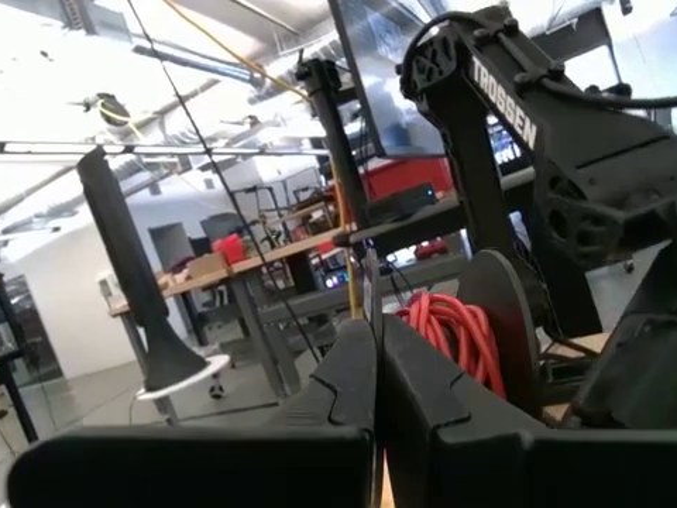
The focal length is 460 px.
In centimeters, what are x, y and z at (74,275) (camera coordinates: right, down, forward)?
(-307.2, 25.5, 524.1)

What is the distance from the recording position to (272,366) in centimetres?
262.4

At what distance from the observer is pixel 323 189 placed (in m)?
2.321

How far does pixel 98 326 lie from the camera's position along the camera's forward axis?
5.256 m

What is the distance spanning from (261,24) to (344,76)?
11.701ft

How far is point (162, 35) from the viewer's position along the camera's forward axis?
365.6cm

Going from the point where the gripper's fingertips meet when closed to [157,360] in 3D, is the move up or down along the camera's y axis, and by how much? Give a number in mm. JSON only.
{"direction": "down", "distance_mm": 402}

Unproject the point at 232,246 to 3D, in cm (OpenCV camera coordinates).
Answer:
(-61.0, -4.4, 261.3)

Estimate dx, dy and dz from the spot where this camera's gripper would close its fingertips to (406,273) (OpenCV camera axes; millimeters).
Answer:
(298, 66, 1955)

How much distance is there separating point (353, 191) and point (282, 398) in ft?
6.471

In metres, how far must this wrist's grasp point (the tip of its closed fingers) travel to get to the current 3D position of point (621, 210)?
0.170

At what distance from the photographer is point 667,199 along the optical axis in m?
0.215

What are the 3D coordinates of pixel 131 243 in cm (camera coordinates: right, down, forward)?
(-81.8, -4.2, 179.6)

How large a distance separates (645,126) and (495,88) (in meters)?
0.098

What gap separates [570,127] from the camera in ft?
0.871

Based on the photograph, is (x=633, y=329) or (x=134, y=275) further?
(x=134, y=275)

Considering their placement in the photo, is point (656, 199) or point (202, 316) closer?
point (656, 199)

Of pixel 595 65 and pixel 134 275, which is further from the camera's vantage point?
pixel 595 65

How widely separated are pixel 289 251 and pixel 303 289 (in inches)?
23.00

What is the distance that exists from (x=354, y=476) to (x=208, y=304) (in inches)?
144.46

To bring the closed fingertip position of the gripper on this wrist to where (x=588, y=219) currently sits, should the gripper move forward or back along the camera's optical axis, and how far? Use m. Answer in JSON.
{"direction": "forward", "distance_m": 0.119}

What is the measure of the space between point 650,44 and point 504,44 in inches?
247.50

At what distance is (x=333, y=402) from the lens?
0.063 metres

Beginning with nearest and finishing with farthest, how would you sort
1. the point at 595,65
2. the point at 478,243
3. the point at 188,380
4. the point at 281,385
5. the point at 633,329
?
the point at 633,329 → the point at 478,243 → the point at 188,380 → the point at 281,385 → the point at 595,65

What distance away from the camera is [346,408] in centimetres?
6.2

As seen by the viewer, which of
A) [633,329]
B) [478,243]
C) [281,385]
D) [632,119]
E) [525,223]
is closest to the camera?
[633,329]

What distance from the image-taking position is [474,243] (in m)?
0.495
